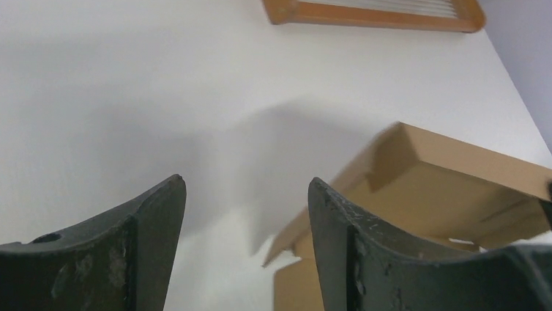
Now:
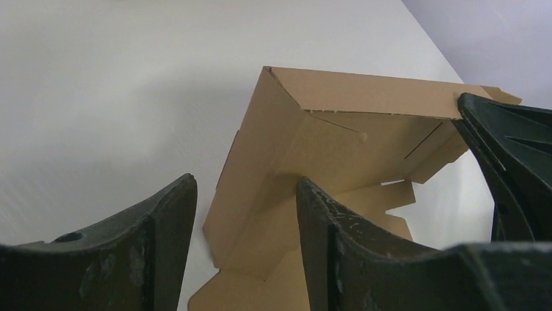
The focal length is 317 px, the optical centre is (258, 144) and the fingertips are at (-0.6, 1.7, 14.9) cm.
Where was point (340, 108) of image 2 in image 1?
[448, 167]
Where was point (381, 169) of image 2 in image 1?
[454, 226]
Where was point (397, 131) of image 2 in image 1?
[482, 196]
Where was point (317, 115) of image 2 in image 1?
[425, 167]
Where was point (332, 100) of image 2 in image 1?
[444, 159]
